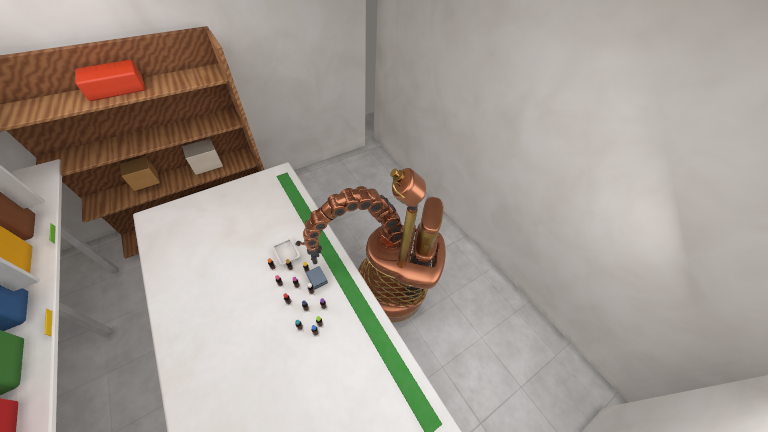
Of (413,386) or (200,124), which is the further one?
(200,124)

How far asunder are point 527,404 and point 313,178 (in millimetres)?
2792

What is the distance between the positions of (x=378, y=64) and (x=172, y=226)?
2.404m

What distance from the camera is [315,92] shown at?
2.872 meters

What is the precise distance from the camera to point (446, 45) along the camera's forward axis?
2.217 m

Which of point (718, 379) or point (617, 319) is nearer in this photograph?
point (718, 379)

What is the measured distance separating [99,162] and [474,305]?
290.1cm

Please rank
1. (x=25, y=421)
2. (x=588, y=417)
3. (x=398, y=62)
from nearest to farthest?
(x=25, y=421)
(x=588, y=417)
(x=398, y=62)

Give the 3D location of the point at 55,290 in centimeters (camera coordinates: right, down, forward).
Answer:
(-154.8, 35.1, 139.7)

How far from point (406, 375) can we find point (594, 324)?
4.842 ft

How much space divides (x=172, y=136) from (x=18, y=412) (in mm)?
1687

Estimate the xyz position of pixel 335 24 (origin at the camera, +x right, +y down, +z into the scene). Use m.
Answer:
(-0.416, -1.642, 2.542)

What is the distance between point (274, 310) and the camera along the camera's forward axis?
1.671 meters

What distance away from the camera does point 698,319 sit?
151.8 centimetres

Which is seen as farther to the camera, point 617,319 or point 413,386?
point 617,319

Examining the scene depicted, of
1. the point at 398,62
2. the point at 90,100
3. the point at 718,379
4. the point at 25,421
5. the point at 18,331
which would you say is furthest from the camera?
the point at 398,62

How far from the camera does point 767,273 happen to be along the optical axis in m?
1.237

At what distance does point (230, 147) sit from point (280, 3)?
48.08 inches

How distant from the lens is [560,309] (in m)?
2.284

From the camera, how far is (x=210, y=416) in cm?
135.1

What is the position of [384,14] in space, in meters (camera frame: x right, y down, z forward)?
(0.005, -1.827, 2.688)

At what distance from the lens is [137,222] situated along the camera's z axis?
1.993m

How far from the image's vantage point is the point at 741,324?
54.22 inches
